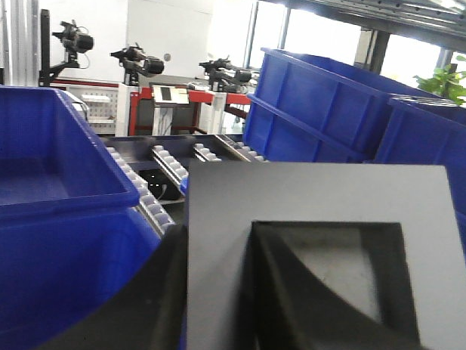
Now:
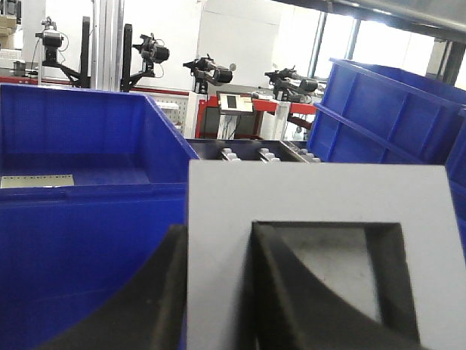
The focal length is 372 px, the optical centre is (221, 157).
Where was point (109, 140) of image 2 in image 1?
[14, 144]
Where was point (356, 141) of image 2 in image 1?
[290, 133]
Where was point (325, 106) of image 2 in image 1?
[258, 97]
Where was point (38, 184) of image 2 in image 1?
out of view
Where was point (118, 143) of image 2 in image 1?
[26, 146]
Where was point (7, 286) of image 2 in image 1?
out of view
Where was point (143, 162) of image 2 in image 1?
[57, 167]
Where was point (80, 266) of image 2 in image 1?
out of view
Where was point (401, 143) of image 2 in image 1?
[334, 134]
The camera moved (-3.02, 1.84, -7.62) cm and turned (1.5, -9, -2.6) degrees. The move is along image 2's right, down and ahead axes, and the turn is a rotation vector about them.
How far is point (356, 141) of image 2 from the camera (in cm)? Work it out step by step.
In image 1: (290, 133)
Lens distortion: small
With the camera's turn undone = (290, 133) rotated by (-1.5, 9, 2.6) degrees = (354, 147)
Shift in y = 147 - 141 = 6 px, too small to triangulate
Depth ≈ 114.2 cm
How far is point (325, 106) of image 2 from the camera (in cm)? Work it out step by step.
In image 1: (258, 97)
Lens distortion: small
With the camera's turn undone = (258, 97) rotated by (-1.5, 9, 2.6) degrees = (321, 109)
Shift in x = 321 - 325 = -4 px, too small to triangulate
Depth ≈ 126.3 cm
